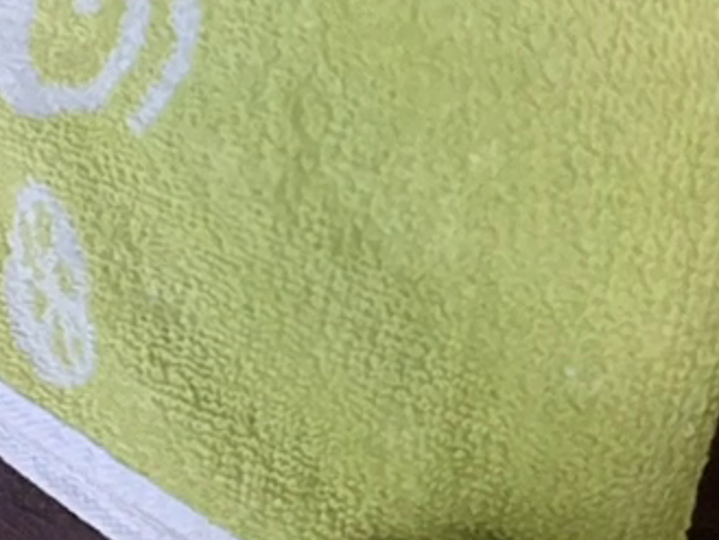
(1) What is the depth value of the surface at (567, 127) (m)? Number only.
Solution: 0.077
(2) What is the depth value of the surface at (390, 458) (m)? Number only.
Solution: 0.091
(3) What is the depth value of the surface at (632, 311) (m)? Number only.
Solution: 0.076
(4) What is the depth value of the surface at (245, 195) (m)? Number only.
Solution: 0.097
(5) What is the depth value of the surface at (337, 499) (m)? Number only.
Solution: 0.095
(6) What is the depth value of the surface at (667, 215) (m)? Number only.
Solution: 0.073
